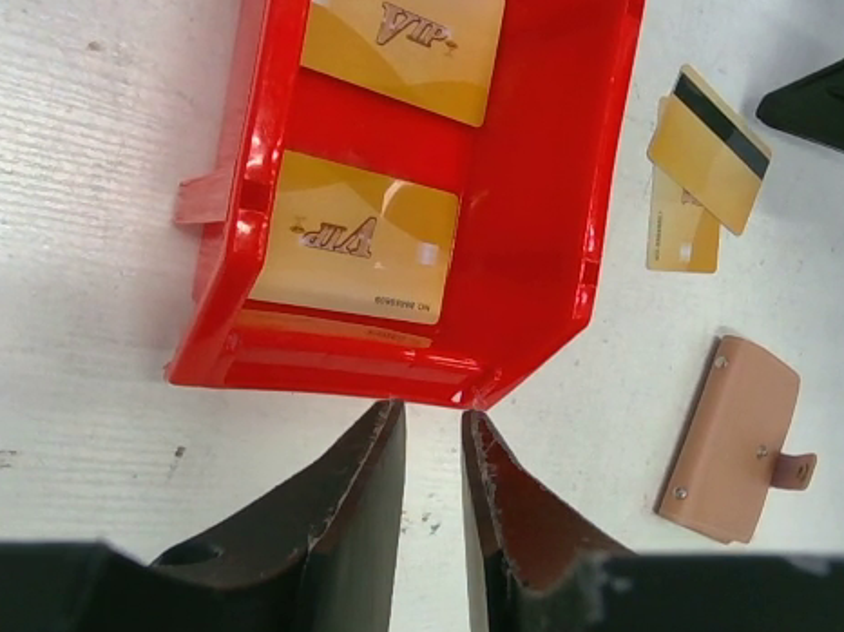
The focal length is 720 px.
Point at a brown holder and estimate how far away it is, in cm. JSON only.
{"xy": [730, 464], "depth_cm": 39.1}
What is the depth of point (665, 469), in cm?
38.4
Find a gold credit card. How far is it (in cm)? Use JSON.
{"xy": [404, 26], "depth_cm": 26.0}
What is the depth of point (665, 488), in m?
0.386
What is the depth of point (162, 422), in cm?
24.2
